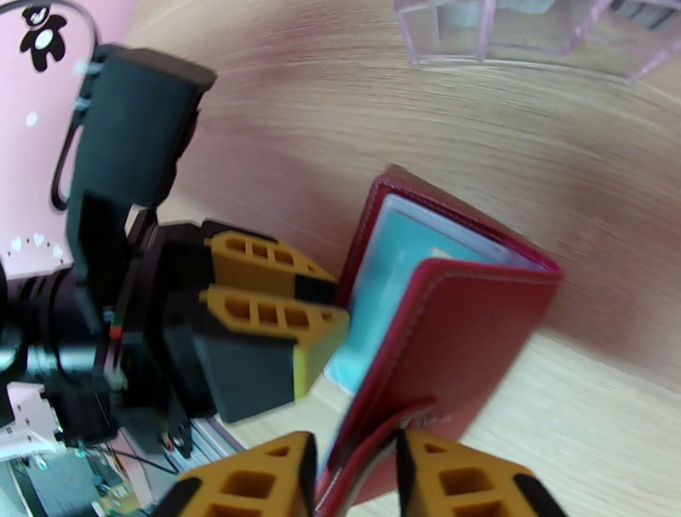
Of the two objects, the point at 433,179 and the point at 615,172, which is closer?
the point at 615,172

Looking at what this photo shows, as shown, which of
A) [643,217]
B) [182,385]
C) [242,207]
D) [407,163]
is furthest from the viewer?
[242,207]

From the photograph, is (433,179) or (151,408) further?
(433,179)

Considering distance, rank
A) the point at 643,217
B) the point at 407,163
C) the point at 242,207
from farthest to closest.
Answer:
1. the point at 242,207
2. the point at 407,163
3. the point at 643,217

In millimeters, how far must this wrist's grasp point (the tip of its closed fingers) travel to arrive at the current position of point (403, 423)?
13

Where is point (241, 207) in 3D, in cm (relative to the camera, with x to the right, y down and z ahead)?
(-6.8, -3.7, 21.1)

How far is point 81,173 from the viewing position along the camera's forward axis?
0.076 meters

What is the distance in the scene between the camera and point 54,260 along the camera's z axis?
17.87 inches

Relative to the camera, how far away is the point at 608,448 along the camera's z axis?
0.103m

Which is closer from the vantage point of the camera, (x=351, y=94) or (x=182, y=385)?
(x=182, y=385)

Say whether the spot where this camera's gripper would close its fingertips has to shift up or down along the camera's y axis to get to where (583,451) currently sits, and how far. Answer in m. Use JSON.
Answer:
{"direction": "down", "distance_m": 0.029}

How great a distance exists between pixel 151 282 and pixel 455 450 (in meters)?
0.113

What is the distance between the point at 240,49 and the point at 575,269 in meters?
0.230

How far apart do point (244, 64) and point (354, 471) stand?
0.747 feet

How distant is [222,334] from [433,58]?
13.5 centimetres

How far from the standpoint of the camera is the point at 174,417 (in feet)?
0.432

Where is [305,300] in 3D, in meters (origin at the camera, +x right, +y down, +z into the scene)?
(-0.022, 0.016, 0.170)

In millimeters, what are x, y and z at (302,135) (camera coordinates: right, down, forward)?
(-26, -68, 174)

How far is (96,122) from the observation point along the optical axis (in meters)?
0.070

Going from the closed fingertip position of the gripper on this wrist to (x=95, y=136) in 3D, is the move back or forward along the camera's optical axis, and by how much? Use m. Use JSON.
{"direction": "back", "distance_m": 0.017}

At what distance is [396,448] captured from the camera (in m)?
0.093

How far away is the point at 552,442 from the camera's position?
0.393ft

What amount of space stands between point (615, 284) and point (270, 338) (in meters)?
0.125

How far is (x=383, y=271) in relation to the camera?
14.5cm

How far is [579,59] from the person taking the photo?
0.093 metres

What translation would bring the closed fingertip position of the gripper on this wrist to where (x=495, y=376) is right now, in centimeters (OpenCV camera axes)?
(5.0, -0.9, 3.0)
